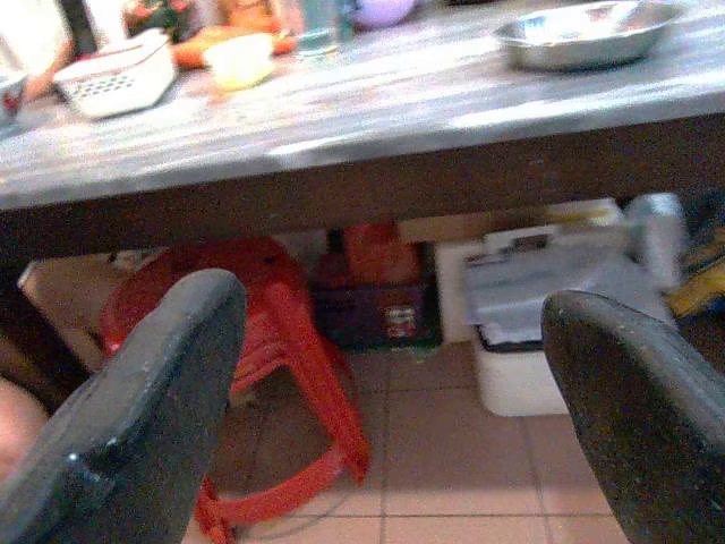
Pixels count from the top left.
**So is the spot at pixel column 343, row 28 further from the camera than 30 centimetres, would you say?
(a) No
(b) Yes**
b

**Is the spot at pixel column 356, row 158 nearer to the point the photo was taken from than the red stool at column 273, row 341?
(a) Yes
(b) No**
a

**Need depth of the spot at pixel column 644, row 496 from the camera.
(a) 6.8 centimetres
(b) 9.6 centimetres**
a

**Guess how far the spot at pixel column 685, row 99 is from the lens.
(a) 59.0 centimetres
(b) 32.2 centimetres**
b

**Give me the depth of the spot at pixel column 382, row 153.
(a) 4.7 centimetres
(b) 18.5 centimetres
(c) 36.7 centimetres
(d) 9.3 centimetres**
c

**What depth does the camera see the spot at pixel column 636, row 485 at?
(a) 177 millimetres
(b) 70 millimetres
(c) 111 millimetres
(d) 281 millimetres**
b

